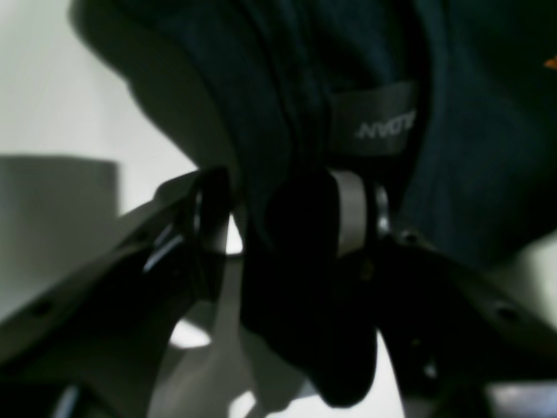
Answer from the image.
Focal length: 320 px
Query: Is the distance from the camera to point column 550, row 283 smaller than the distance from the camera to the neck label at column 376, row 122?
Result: nope
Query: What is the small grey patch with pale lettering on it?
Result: A label on the fabric
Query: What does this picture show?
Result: Two black gripper fingers are pinching a dark piece of fabric with a small grey label, above a pale surface with shadows on it.
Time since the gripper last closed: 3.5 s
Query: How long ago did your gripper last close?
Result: 3.5 s ago
